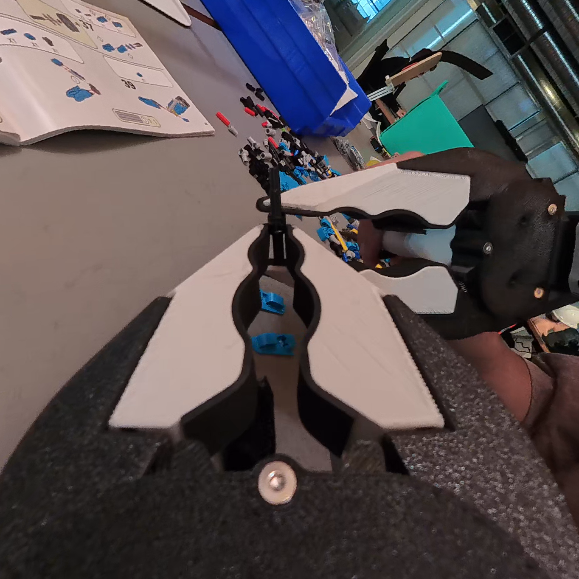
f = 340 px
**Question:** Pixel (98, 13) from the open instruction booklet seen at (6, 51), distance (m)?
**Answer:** 0.142 m.

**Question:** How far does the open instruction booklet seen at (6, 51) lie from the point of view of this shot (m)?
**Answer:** 0.159 m.

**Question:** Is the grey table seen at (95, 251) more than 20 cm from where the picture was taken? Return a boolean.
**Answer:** False

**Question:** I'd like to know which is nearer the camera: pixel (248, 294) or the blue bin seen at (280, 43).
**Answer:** Pixel (248, 294).

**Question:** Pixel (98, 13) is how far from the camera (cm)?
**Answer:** 25.5 cm.

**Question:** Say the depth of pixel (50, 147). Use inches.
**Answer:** 6.7 in.

